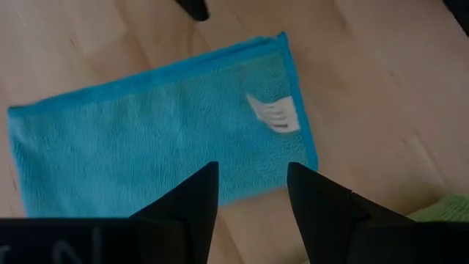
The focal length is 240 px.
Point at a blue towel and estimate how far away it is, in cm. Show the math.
Pixel: (111, 140)
Edge pixels: (21, 183), (302, 103)
Apparent size = sqrt((302 - 21)^2 + (183 - 103)^2) = 292 px
Real size ≈ 23.6 cm
Depth = focal length * real size / apparent size = 240 * 23.6 / 292 = 19.4 cm
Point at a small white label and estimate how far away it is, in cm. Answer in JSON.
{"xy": [275, 113], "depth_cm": 17.2}
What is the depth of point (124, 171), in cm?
18.5
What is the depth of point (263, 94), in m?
0.174
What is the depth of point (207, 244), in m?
0.084
